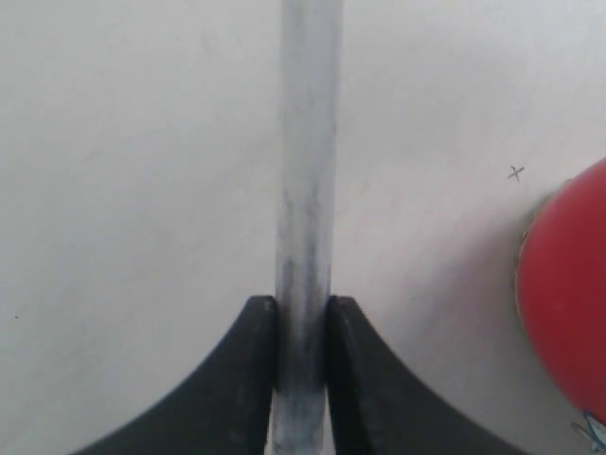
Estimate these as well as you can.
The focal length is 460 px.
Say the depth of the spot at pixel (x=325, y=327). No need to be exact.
Approx. 11 centimeters.
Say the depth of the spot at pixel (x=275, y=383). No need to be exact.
Approx. 11 centimeters.
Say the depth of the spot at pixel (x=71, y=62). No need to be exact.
Approx. 25 centimeters.
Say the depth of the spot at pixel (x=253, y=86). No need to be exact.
Approx. 25 centimeters.
